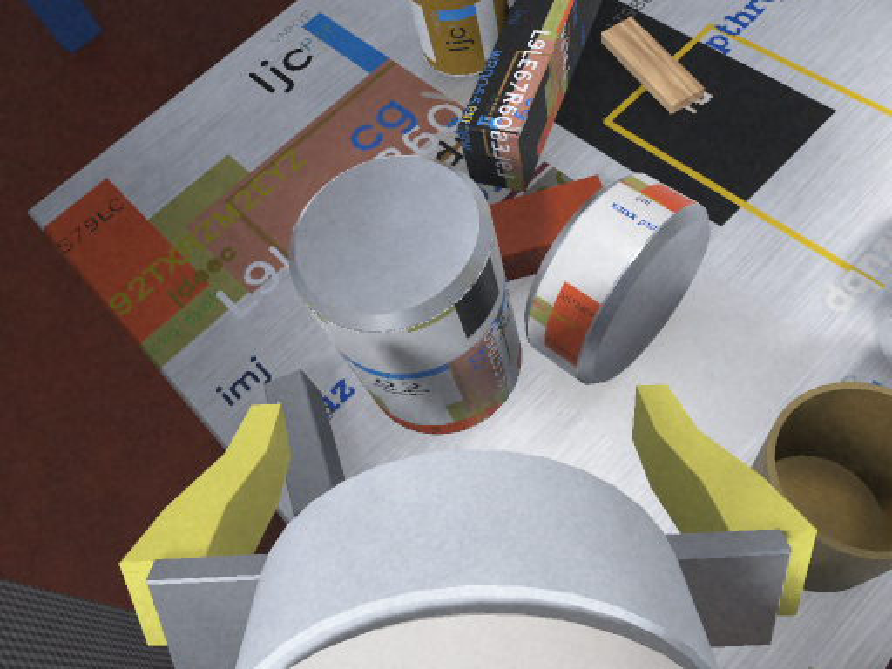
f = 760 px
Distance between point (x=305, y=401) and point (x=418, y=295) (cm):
11 centimetres
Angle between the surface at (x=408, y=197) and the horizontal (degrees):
0°
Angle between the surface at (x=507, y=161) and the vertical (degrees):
0°
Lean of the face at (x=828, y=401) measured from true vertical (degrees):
0°
